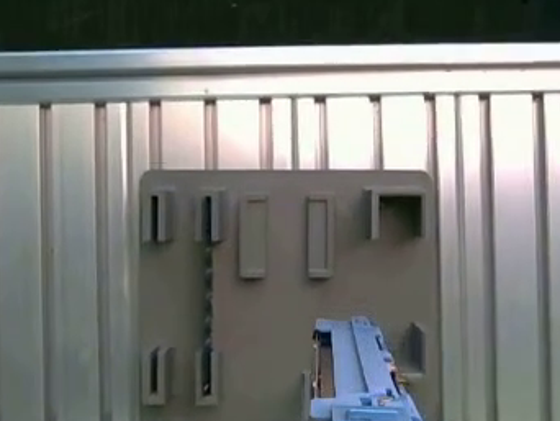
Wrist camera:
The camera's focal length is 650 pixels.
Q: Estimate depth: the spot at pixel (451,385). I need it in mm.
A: It's roughly 462 millimeters from the lens.
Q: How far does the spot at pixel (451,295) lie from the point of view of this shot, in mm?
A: It's roughly 463 millimeters from the lens.
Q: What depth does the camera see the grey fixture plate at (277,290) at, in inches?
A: Approximately 18.0 inches.
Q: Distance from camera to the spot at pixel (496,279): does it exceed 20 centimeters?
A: Yes
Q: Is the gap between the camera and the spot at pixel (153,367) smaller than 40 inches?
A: Yes
